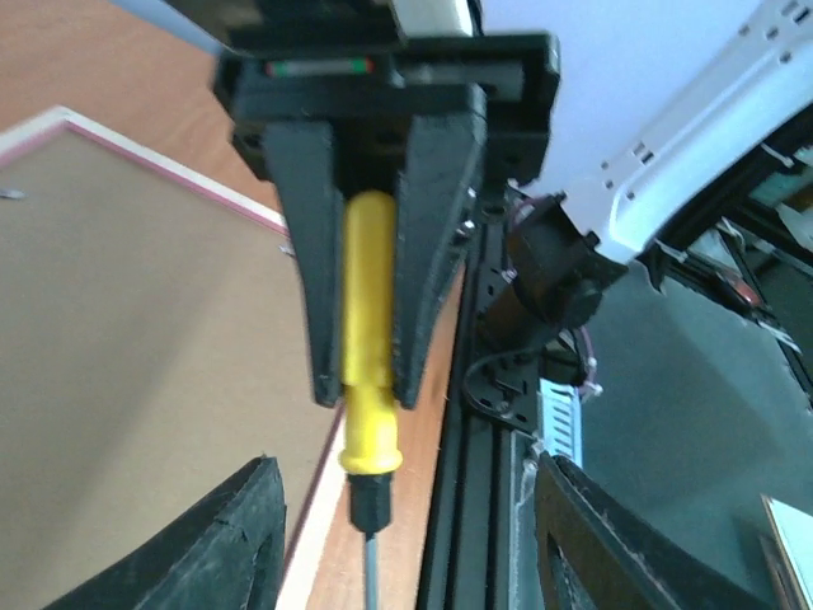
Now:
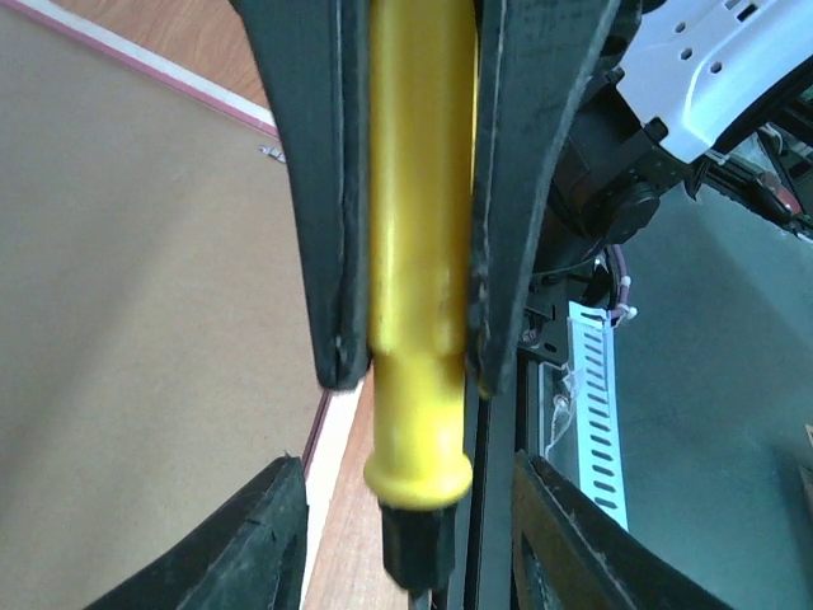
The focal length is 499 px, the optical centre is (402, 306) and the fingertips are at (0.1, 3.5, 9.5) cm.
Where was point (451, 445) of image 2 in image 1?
[385, 438]
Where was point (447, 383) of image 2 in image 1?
[383, 401]
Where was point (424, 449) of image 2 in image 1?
[370, 440]
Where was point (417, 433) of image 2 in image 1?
[366, 431]
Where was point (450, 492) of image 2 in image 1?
[384, 467]
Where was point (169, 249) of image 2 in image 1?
[202, 328]
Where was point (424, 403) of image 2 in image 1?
[370, 412]
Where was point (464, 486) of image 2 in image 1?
[396, 464]
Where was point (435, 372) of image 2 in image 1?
[376, 395]
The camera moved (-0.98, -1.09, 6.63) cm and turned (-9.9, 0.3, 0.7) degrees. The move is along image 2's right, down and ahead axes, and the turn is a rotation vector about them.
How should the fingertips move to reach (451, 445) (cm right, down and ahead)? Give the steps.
In image 1: (385, 438)
Lens distortion: small
Without the rotation = (385, 438) rotated by (9.9, -0.3, -0.7) degrees = (384, 349)
Shift in y = 349 - 445 = -96 px
Pixels from centre = 349 - 306 = 43 px
Depth = (focal length * move down - pixels from centre * move ahead) / shift = (499 * (-1.09) - 43 * 6.63) / (-96) = (-543.91 - 285.09) / (-96) = -829 / (-96) = 8.6 cm
Right of the camera = (x - centre x) * depth / focal length = (451 - 402) * 8.6 / 499 = 0.8 cm
Down from the camera = (y - centre y) * depth / focal length = (445 - 306) * 8.6 / 499 = 2.4 cm
From the fingertips = (right, down, depth) - fingertips = (0.8, 2.4, 8.6) - (0.1, 3.5, 9.5) = (0.7, -1.1, -0.9) cm
Is that point where the fingertips would close? maybe
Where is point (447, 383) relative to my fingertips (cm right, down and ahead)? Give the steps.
In image 1: (383, 401)
Lens distortion: small
Without the rotation = (383, 401) rotated by (9.9, -0.3, -0.7) degrees = (381, 314)
Shift in y = 314 - 383 = -69 px
Pixels from centre = 314 - 306 = 8 px
Depth = (focal length * move down - pixels from centre * move ahead) / shift = (499 * (-1.09) - 8 * 6.63) / (-69) = (-543.91 - 53.04) / (-69) = -596.95 / (-69) = 8.7 cm
Right of the camera = (x - centre x) * depth / focal length = (447 - 402) * 8.7 / 499 = 0.8 cm
Down from the camera = (y - centre y) * depth / focal length = (383 - 306) * 8.7 / 499 = 1.3 cm
From the fingertips = (right, down, depth) - fingertips = (0.8, 1.3, 8.7) - (0.1, 3.5, 9.5) = (0.7, -2.2, -0.8) cm
Is that point where the fingertips would close? no
